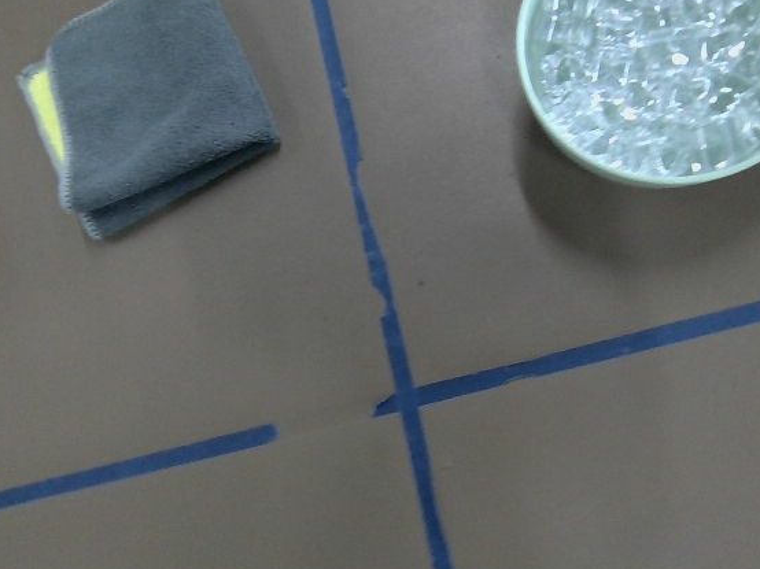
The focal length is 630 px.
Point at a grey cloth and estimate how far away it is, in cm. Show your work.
Location: (162, 107)
Opposite edges: (64, 140), (240, 45)
Span in the image = √((240 - 64)² + (140 - 45)²) = 200 px
Actual span ≈ 11.4 cm
Distance from the camera = focal length × actual span / span in the image = 630 × 11.4 / 200 = 35.9 cm
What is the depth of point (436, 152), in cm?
34.5
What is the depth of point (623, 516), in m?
0.31
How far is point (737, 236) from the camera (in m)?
0.32
